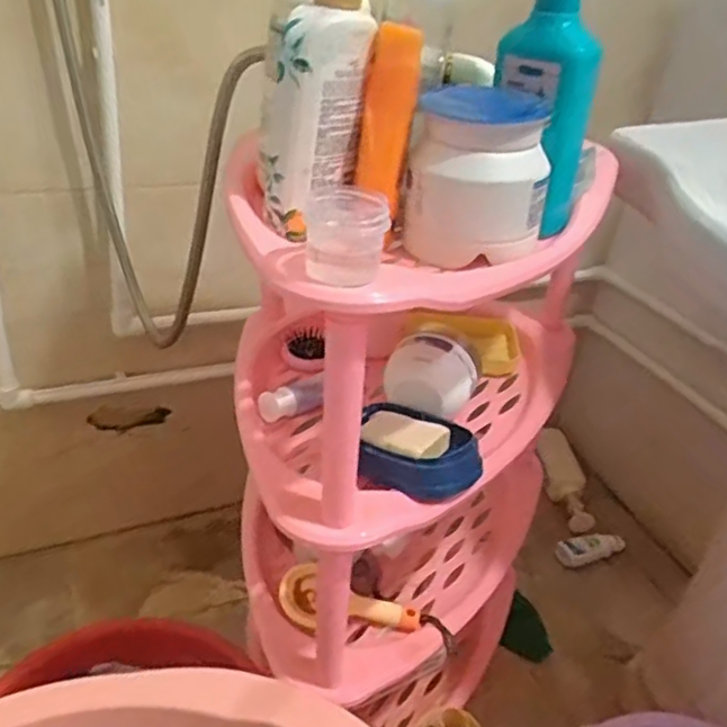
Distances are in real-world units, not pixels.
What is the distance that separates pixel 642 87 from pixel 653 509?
0.82 meters

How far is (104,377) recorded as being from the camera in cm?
103.8

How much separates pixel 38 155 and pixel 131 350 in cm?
29.3

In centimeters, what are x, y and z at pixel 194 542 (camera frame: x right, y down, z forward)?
(-27.4, 29.0, 118.0)

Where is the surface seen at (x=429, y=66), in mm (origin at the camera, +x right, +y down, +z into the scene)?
(53, -239, 589)

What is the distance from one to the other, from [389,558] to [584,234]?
428 mm

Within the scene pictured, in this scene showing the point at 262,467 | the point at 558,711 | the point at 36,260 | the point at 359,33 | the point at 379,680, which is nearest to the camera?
the point at 359,33

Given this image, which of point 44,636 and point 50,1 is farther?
point 44,636

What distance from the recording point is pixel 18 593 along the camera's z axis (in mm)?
1075

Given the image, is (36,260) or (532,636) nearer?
(36,260)

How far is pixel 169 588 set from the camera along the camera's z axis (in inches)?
43.67

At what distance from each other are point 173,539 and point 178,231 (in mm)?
524

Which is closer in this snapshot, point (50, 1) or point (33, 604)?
point (50, 1)

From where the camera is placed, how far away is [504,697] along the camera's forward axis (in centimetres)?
103.6

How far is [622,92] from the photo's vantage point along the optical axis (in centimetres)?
103.0

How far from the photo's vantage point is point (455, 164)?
1.710ft

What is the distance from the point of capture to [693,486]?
4.248 ft

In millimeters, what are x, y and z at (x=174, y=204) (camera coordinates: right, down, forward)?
(-231, -195, 896)

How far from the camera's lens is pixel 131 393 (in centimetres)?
106.6

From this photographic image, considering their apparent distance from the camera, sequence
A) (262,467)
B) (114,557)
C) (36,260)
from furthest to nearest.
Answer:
(114,557) > (36,260) > (262,467)

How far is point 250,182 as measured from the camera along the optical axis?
660mm

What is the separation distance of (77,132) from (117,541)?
622 millimetres

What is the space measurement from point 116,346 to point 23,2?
43.7cm
